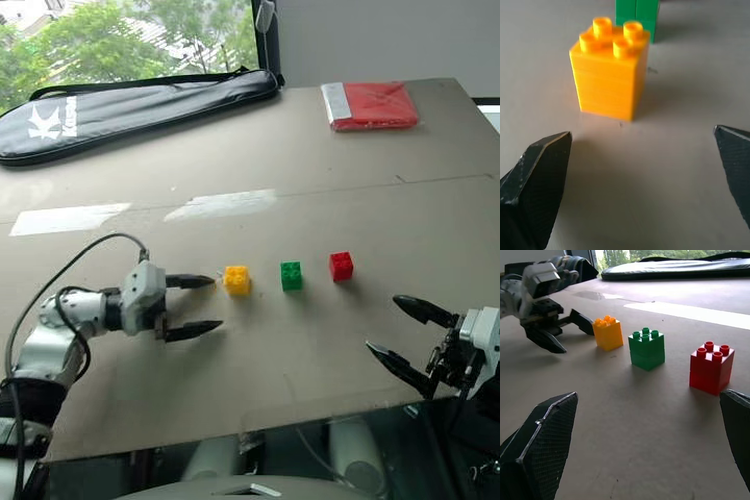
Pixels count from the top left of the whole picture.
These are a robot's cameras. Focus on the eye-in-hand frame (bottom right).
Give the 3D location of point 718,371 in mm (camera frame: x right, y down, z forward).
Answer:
(86, -4, 184)

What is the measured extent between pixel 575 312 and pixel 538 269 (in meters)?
0.089

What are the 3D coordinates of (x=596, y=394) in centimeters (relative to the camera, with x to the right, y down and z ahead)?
(-3.1, 2.1, 22.8)

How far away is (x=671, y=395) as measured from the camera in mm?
207

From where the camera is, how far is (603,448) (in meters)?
0.170

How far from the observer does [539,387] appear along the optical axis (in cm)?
25.7

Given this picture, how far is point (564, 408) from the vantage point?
87mm

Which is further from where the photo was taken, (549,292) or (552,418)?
(549,292)

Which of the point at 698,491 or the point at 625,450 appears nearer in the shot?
the point at 698,491

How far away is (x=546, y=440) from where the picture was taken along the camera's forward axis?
6.9 centimetres

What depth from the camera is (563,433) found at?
8.2 centimetres

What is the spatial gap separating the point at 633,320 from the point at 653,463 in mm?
295

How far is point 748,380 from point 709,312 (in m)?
0.212

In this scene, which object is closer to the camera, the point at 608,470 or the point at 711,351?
the point at 608,470

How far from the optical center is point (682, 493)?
0.132 metres

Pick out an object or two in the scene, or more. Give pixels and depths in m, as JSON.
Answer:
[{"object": "red cube", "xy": [711, 366], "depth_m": 0.188}]

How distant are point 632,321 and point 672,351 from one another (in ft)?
0.458

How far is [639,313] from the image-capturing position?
423mm
